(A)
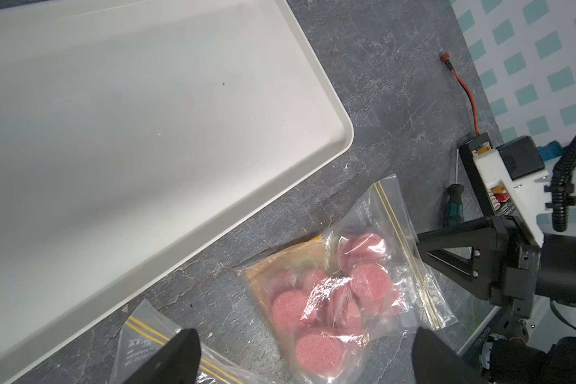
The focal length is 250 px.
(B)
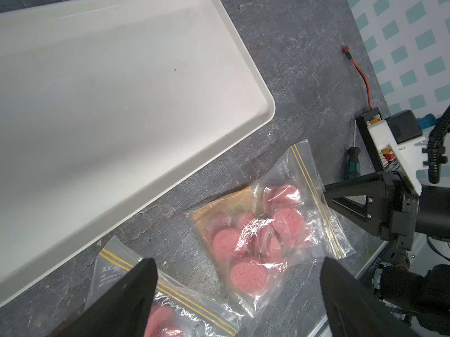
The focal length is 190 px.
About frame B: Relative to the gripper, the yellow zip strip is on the right.
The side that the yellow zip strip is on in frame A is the right.
